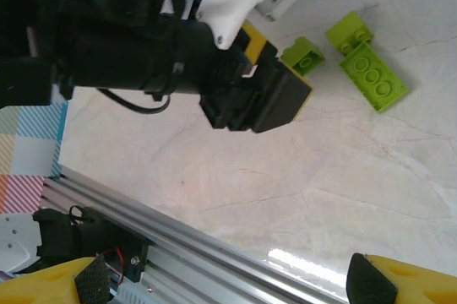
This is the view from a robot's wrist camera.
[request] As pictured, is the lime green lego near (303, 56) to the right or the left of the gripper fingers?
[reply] right
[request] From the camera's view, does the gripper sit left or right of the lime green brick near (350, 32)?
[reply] left
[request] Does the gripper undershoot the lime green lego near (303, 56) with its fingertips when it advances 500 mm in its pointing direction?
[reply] Nope
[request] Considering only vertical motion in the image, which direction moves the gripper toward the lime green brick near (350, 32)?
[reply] up
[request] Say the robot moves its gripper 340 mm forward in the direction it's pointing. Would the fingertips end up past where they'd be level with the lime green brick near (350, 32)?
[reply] Yep
